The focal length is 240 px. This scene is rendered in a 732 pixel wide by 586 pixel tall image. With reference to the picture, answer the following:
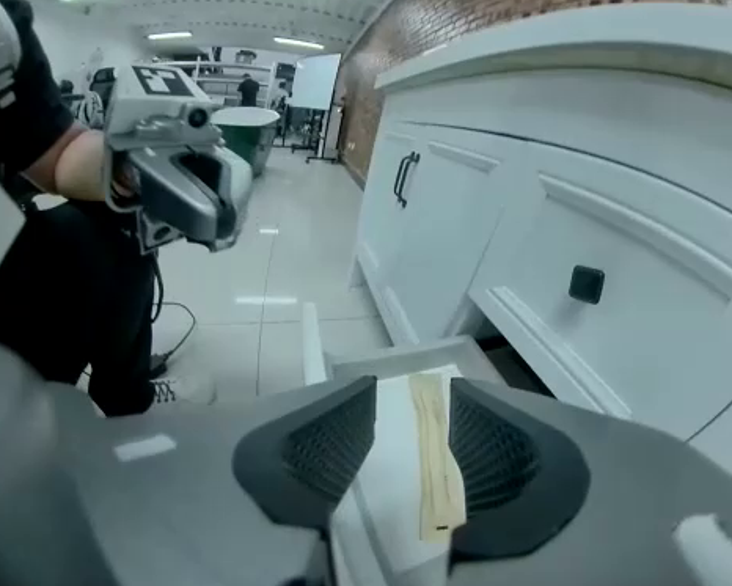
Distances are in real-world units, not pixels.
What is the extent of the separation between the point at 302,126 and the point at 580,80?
431.3 cm

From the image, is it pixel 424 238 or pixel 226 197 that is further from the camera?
pixel 424 238

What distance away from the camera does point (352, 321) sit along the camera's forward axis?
90.0 centimetres

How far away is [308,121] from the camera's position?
3.28 m

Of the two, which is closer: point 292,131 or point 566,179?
point 566,179

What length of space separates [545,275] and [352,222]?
5.082 feet

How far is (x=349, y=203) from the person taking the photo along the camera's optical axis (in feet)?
6.42

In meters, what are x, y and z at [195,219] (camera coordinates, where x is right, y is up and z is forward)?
(-0.100, 0.039, 0.123)

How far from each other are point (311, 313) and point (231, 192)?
0.15 metres

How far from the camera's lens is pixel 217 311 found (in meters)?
0.82

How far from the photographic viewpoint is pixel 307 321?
0.25 meters

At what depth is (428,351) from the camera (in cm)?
33.9

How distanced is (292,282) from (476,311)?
84.0cm

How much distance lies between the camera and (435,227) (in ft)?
1.31

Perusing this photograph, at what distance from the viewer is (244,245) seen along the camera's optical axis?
1186 millimetres

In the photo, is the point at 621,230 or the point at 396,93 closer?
the point at 621,230

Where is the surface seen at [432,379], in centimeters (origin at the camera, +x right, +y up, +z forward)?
(9.9, -13.6, 35.0)

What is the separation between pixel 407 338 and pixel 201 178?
0.45 metres

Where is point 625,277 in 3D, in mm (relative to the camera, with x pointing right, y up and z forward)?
(202, 5, 120)

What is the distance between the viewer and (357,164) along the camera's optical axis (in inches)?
108.79

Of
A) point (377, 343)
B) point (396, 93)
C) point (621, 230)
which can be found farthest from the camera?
point (377, 343)

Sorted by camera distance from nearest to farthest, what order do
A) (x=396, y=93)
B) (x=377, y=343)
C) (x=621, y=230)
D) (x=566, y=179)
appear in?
(x=621, y=230), (x=566, y=179), (x=396, y=93), (x=377, y=343)

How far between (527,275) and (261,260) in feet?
3.71
